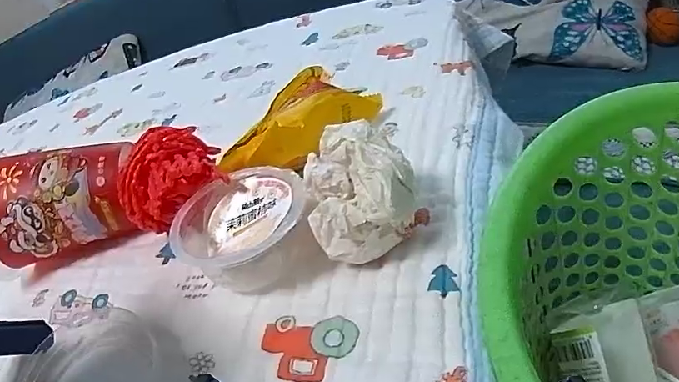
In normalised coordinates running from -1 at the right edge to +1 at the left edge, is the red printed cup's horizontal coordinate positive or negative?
Positive

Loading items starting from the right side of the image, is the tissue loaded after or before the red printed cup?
Before

